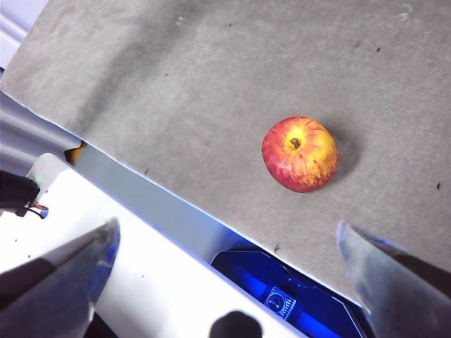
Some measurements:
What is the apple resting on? The apple is on a grey surface.
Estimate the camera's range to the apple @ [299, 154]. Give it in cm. 29.0 cm
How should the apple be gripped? Grip it gently around its sides so it doesn't bruise or roll away.
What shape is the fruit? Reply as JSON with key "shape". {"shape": "round"}
